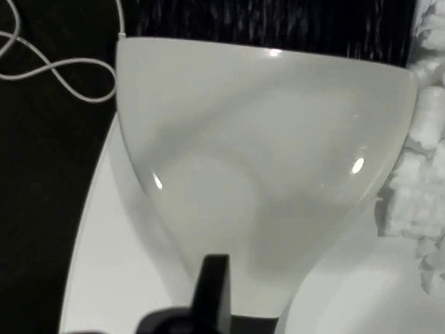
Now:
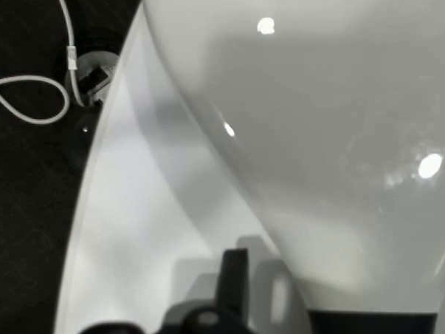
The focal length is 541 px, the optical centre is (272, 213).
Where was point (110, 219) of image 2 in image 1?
[98, 226]
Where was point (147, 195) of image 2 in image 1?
[123, 212]
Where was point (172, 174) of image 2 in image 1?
[139, 199]
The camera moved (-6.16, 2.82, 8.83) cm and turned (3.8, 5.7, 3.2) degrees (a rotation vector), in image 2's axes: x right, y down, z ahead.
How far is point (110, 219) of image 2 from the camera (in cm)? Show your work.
Match in image 1: (98, 226)
Lens distortion: small
Corrected for the turn = (98, 226) rotated by (-3.8, -5.7, -3.2) degrees = (38, 275)
Parallax in x = 38 - 110 = -72 px
Pixels from centre = 38 - 272 = -234 px
Depth = (focal length * move right - pixels from centre * move ahead) / parallax = (541 * (-6.16) - (-234) * 8.83) / (-72) = (-3332.56 - (-2066.22)) / (-72) = -1266.34 / (-72) = 17.6 cm
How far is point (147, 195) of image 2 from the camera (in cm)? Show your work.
Match in image 1: (123, 212)
Lens distortion: small
Corrected for the turn = (123, 212) rotated by (-3.8, -5.7, -3.2) degrees = (64, 259)
Parallax in x = 64 - 147 = -83 px
Pixels from centre = 64 - 272 = -208 px
Depth = (focal length * move right - pixels from centre * move ahead) / parallax = (541 * (-6.16) - (-208) * 8.83) / (-83) = (-3332.56 - (-1836.64)) / (-83) = -1495.92 / (-83) = 18.0 cm
